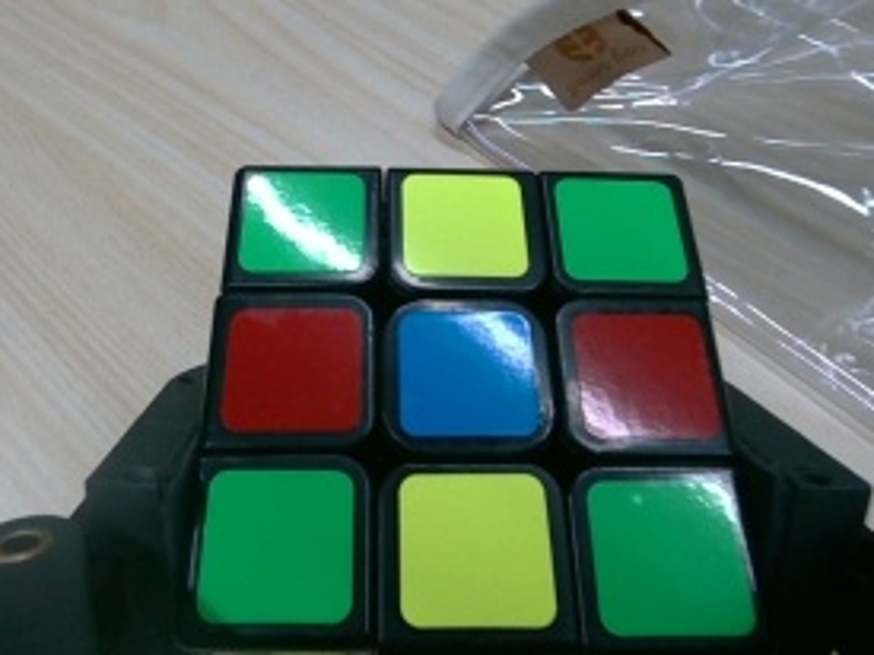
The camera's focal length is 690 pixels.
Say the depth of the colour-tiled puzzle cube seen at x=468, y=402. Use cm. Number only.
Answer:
6.3
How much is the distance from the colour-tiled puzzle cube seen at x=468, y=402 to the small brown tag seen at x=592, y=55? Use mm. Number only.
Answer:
131
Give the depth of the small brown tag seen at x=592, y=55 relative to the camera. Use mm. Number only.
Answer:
162
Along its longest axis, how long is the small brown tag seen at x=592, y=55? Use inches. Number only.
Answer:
1.1
